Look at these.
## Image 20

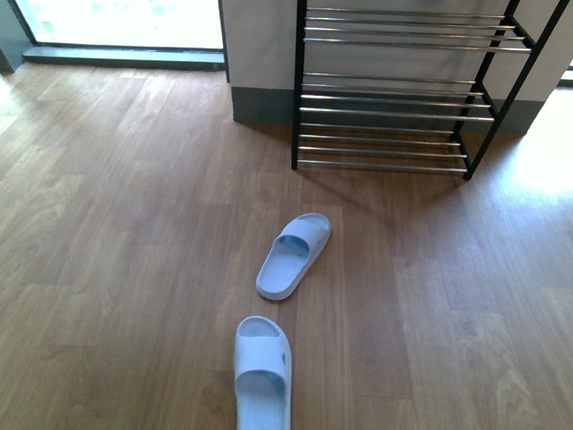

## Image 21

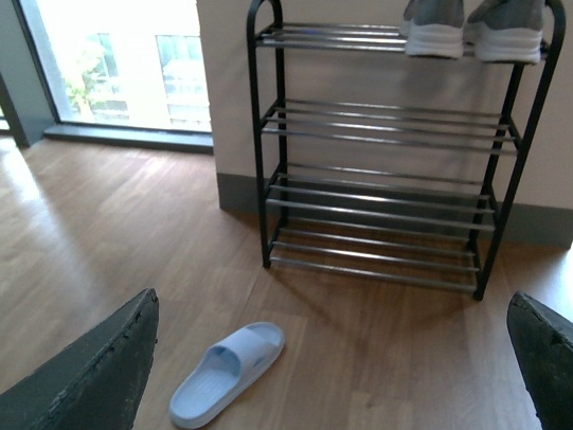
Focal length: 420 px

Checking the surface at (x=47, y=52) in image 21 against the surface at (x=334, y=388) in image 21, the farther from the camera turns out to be the surface at (x=47, y=52) in image 21.
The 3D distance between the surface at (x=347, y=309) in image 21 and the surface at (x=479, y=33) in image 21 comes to 53.3 cm.
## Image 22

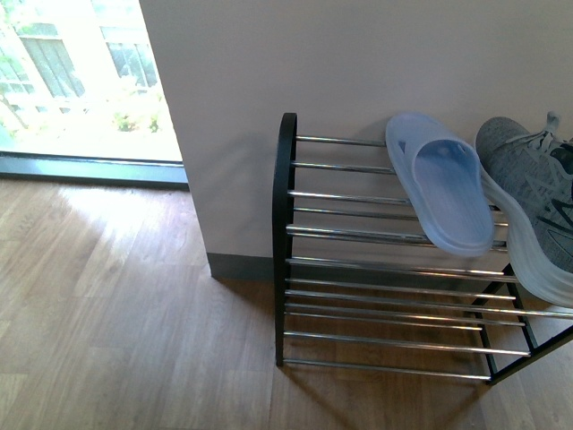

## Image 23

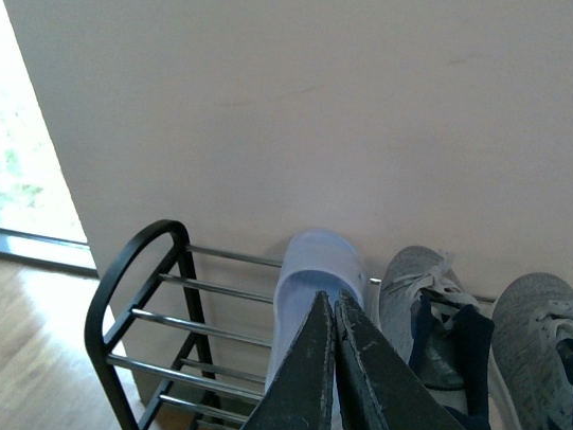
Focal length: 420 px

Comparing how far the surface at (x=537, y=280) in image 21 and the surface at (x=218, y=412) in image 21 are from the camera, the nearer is the surface at (x=218, y=412) in image 21.
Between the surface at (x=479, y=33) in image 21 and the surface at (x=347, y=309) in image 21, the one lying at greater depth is the surface at (x=347, y=309) in image 21.
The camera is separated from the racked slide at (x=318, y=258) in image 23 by 43.5 cm.
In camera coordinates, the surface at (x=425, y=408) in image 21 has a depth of 65.7 cm.
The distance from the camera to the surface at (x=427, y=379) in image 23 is 33.9 cm.
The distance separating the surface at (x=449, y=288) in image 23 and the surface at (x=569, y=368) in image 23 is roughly 10.2 cm.
